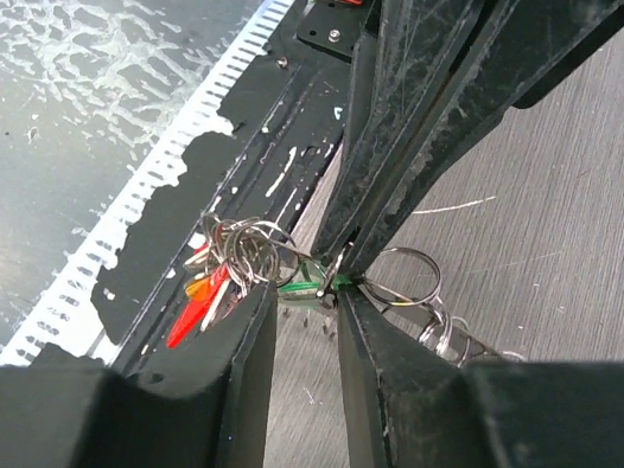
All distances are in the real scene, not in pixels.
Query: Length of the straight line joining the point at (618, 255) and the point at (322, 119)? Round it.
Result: Approximately 25 centimeters
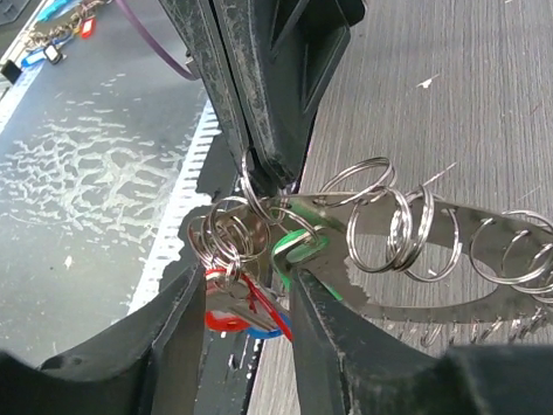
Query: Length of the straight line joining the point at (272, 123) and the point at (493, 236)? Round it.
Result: Approximately 10 centimeters
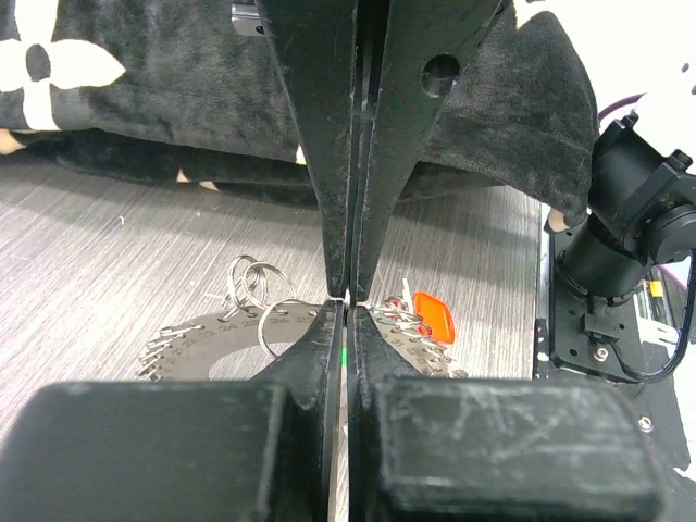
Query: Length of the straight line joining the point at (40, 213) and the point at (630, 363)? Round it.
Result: Approximately 54 centimeters
